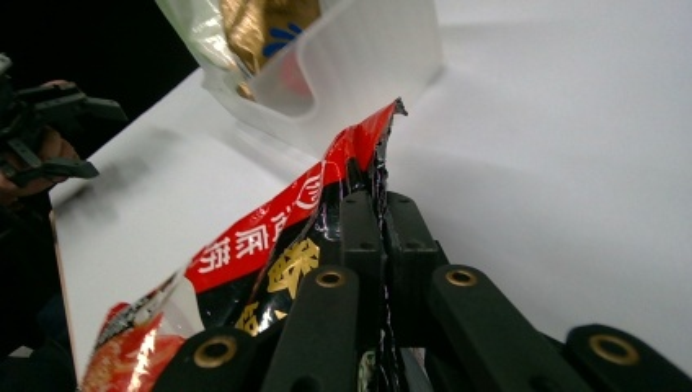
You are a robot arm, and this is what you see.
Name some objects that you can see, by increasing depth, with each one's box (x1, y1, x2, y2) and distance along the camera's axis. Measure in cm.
white translucent plastic bin: [188, 0, 442, 157], 21.6 cm
gold snack bag: [220, 0, 320, 80], 28.4 cm

